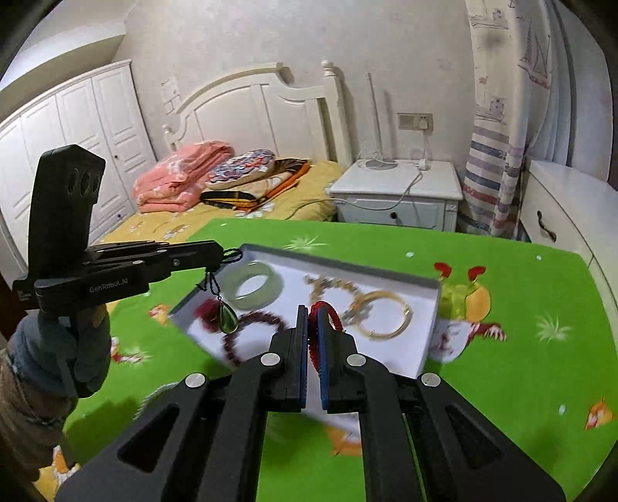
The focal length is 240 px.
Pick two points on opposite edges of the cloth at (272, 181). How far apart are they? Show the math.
Physical size ≈ 51.9 cm
Edges: (215, 206), (310, 165)
Apparent size = √((310 - 215)² + (206 - 165)²) = 103 px
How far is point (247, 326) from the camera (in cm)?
27.2
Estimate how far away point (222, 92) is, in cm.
118.4
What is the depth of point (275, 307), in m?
0.290
